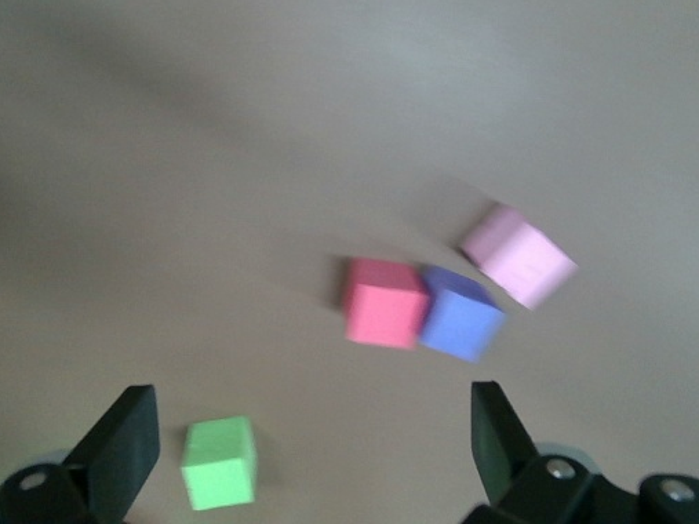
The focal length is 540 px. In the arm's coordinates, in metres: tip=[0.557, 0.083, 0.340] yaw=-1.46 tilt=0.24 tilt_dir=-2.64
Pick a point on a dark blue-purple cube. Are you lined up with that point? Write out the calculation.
Dark blue-purple cube: at (462, 323)
Going straight down, the gripper lands at: (299, 137)
Offset right in the picture ≈ 0.145 m
Offset up in the picture ≈ -0.173 m
Picture right, in the arm's axes = (cos(yaw), sin(yaw)) = (cos(-1.46), sin(-1.46)) = (0.111, -0.994)
Picture up, in the arm's axes = (-sin(yaw), cos(yaw)) = (0.994, 0.111)
Move = offset right · picture right + offset up · picture up = 0.145 · (0.111, -0.994) + (-0.173) · (0.994, 0.111) = (-0.156, -0.163) m
Goal = tip + move = (0.557, 0.083) + (-0.156, -0.163) = (0.401, -0.080) m
Length of the move = √((-0.156)² + (-0.163)²) = 0.226 m
Lined up (within 0.02 m)? 0.226 ≥ 0.02, so no
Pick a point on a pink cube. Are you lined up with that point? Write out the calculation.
Pink cube: at (385, 295)
Going straight down, the gripper lands at: (299, 137)
Offset right in the picture ≈ 0.070 m
Offset up in the picture ≈ -0.137 m
Picture right, in the arm's axes = (cos(yaw), sin(yaw)) = (cos(-1.46), sin(-1.46)) = (0.111, -0.994)
Picture up, in the arm's axes = (-sin(yaw), cos(yaw)) = (0.994, 0.111)
Move = offset right · picture right + offset up · picture up = 0.070 · (0.111, -0.994) + (-0.137) · (0.994, 0.111) = (-0.128, -0.085) m
Goal = tip + move = (0.557, 0.083) + (-0.128, -0.085) = (0.429, -0.002) m
Length of the move = √((-0.128)² + (-0.085)²) = 0.154 m
Lined up (within 0.02 m)? 0.154 ≥ 0.02, so no
